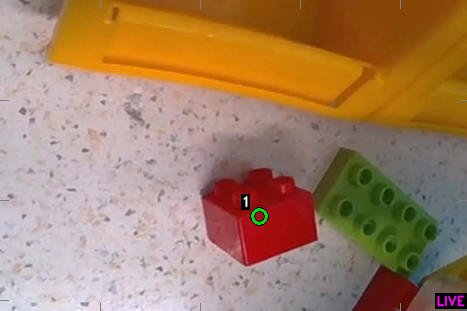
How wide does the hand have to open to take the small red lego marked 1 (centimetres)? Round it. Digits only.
4
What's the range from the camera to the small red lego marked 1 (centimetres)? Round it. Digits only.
20
